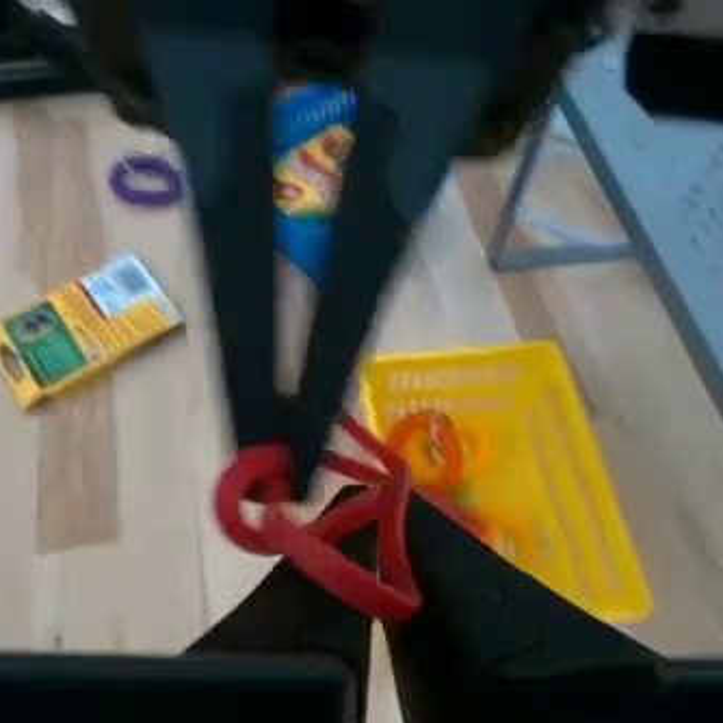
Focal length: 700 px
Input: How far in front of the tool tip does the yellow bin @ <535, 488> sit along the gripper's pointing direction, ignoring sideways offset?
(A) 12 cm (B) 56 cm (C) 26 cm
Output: C
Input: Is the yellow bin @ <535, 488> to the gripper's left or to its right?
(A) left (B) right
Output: B
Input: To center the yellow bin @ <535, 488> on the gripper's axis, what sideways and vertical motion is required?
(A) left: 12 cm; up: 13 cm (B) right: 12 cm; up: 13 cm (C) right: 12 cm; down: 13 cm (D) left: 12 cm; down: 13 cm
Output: C
